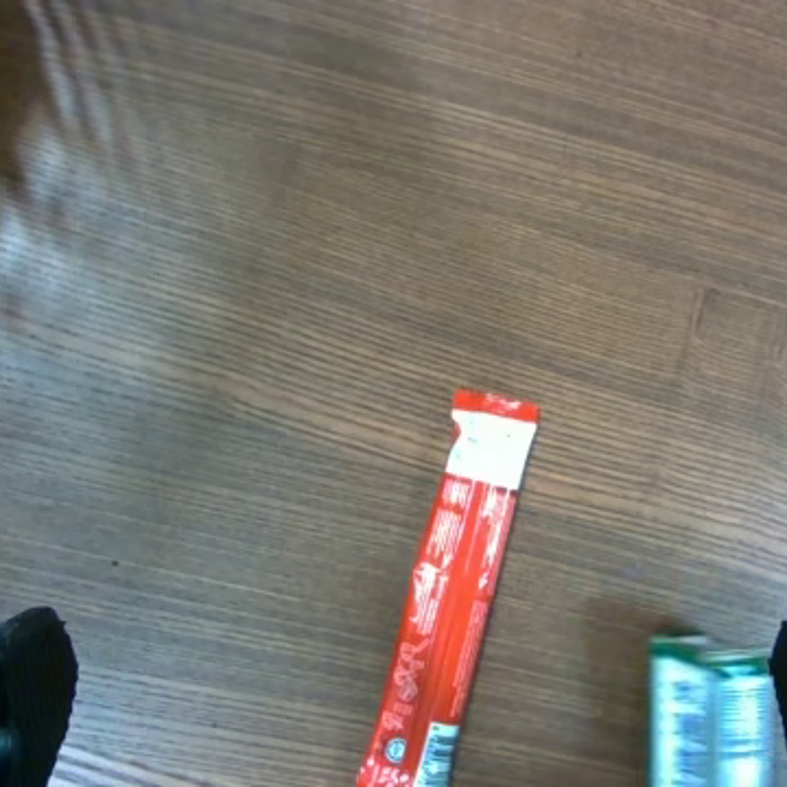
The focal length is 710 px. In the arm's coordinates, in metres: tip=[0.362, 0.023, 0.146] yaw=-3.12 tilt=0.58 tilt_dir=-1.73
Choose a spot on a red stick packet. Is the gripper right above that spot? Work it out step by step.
Red stick packet: at (497, 423)
Where the gripper would land: (370, 537)
Offset right in the image ≈ 0.044 m
Offset up in the image ≈ 0.041 m
Image right, in the arm's axes = (cos(yaw), sin(yaw)) = (cos(-3.12), sin(-3.12)) = (-1.000, -0.022)
Image up, in the arm's axes = (-sin(yaw), cos(yaw)) = (0.022, -1.000)
Move = offset right × image right + offset up × image up = 0.044 × (-1.000, -0.022) + 0.041 × (0.022, -1.000) = (-0.043, -0.042) m
Target = tip + move = (0.362, 0.023) + (-0.043, -0.042) = (0.319, -0.019) m
Length of the move = √((-0.043)² + (-0.042)²) = 0.060 m
Lined up (within 0.02 m)? 0.060 ≥ 0.02, so no
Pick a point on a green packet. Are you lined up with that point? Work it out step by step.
Green packet: at (711, 685)
Where the gripper would land: (370, 537)
Offset right in the image ≈ 0.112 m
Offset up in the image ≈ -0.045 m
Image right, in the arm's axes = (cos(yaw), sin(yaw)) = (cos(-3.12), sin(-3.12)) = (-1.000, -0.022)
Image up, in the arm's axes = (-sin(yaw), cos(yaw)) = (0.022, -1.000)
Move = offset right × image right + offset up × image up = 0.112 × (-1.000, -0.022) + (-0.045) × (0.022, -1.000) = (-0.113, 0.043) m
Target = tip + move = (0.362, 0.023) + (-0.113, 0.043) = (0.249, 0.066) m
Length of the move = √((-0.113)² + 0.043²) = 0.121 m
Lined up (within 0.02 m)? 0.121 ≥ 0.02, so no
